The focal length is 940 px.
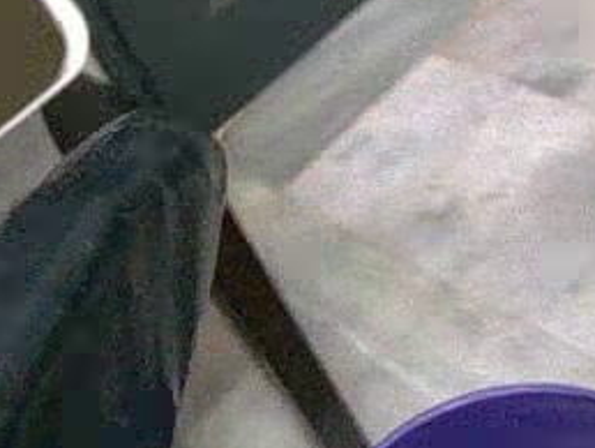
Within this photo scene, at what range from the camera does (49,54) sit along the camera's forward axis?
1.754 ft

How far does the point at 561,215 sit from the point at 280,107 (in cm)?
42.0

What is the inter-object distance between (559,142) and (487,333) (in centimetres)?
25.2

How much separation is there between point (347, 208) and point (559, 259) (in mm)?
260

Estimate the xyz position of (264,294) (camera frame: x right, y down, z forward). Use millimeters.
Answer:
(-22, 51, 722)

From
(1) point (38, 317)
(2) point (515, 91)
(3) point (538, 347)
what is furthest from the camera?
(2) point (515, 91)

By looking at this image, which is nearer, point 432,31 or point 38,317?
point 38,317

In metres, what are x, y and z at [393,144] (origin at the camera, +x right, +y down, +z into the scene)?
(0.115, -0.095, 1.129)

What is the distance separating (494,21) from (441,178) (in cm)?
26.6

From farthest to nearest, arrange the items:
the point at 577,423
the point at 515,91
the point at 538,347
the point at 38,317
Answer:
the point at 515,91
the point at 538,347
the point at 577,423
the point at 38,317

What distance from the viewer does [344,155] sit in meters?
1.14

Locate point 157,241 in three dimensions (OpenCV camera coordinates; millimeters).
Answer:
(-11, 1, 83)

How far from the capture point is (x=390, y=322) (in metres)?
0.98

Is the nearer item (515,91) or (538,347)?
(538,347)

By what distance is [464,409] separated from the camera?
0.57m

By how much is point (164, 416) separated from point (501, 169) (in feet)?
3.25

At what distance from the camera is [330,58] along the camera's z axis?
49.76 inches

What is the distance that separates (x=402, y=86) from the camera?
3.882 ft

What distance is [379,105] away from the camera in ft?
3.86

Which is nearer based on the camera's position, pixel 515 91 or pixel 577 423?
pixel 577 423

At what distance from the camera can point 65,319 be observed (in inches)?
2.71

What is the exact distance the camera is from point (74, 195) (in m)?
0.08
